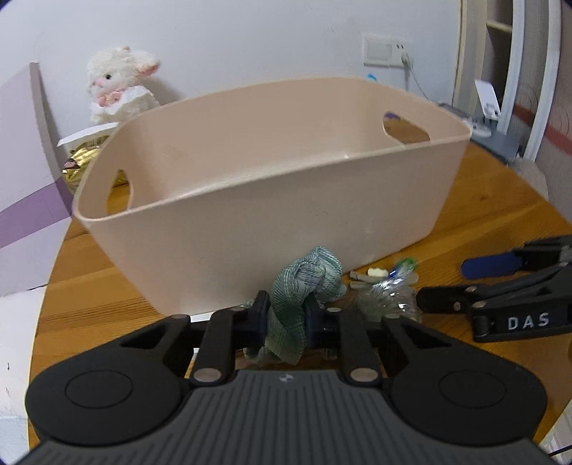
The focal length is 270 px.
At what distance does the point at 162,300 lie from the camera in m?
0.17

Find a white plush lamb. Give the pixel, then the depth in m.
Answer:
(119,83), 0.363 m

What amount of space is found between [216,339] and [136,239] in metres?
0.08

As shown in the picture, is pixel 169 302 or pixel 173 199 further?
pixel 169 302

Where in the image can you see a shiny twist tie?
(389, 293)

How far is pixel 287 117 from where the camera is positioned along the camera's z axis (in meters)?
0.31

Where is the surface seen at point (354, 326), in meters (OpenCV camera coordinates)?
(0.024, 0.033, 0.089)

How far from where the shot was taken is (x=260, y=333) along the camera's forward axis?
0.325 ft

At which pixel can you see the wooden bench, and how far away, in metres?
[482, 214], 0.274 metres

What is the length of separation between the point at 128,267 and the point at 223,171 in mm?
211

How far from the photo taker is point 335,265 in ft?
0.53

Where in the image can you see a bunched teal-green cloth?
(304, 286)

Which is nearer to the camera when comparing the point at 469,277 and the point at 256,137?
the point at 469,277

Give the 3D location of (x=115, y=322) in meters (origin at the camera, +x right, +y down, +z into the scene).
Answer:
(-0.158, 0.083, 0.199)

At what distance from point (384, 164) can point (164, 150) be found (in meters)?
0.25

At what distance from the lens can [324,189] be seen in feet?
0.45

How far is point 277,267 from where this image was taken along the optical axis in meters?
0.17

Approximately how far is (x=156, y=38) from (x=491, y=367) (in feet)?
2.19

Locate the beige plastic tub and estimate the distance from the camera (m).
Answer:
[271,200], 0.131 m

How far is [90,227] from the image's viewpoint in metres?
0.11

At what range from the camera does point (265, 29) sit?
473mm

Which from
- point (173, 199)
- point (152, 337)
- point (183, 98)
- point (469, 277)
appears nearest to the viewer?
point (152, 337)

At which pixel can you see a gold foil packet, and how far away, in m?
(77, 166), 0.337 m
